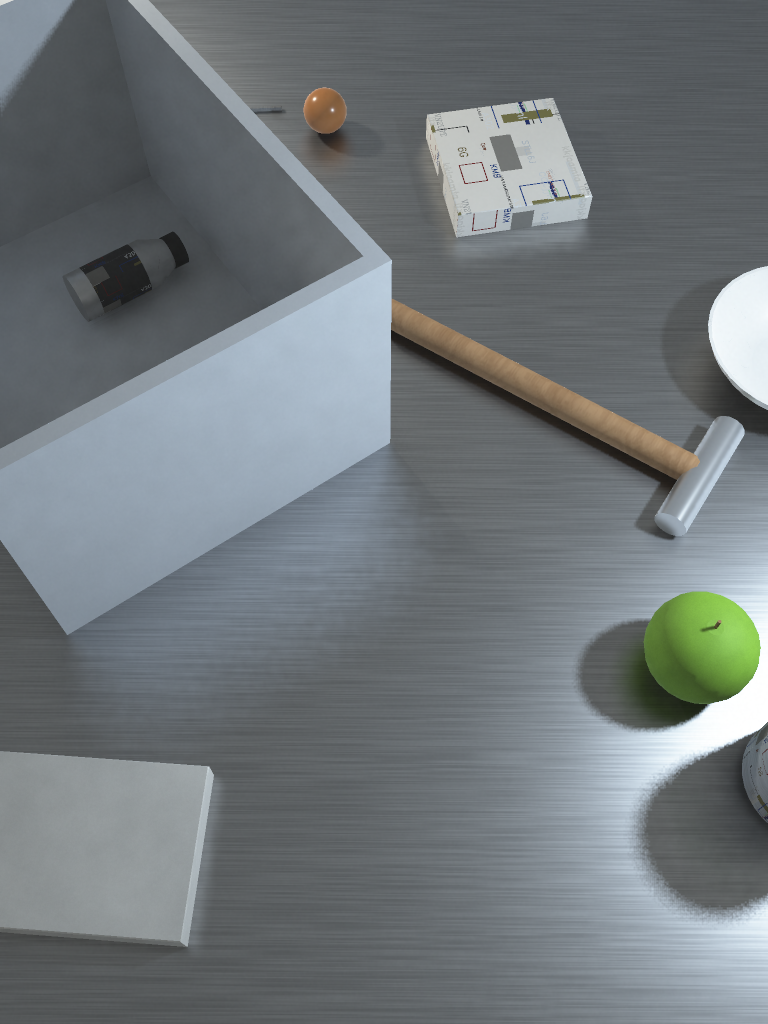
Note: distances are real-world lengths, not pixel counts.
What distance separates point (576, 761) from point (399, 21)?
0.825m

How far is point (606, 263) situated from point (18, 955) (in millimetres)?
744

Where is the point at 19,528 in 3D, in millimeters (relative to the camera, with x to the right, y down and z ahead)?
(-229, 10, 652)

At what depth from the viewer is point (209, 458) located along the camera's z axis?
28.44 inches

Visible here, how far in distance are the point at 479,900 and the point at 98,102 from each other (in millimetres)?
734

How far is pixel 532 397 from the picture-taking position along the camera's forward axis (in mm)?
871

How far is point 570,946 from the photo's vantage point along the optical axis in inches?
26.76

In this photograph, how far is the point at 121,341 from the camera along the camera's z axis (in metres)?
0.917

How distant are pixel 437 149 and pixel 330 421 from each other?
0.365 m

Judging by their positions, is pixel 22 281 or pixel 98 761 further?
pixel 22 281

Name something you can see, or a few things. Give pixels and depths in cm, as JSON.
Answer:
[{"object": "box", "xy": [507, 167], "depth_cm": 98.4}, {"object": "ball", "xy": [325, 110], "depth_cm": 101.4}]

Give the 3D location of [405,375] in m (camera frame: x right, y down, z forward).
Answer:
(0.019, -0.119, 0.903)

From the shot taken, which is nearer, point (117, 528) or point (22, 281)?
point (117, 528)

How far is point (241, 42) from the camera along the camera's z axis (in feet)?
3.665

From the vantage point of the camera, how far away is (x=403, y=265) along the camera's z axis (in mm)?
964

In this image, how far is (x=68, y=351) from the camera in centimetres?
91.2

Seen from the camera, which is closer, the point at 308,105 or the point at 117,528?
the point at 117,528

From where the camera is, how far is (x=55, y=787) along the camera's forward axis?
0.706m
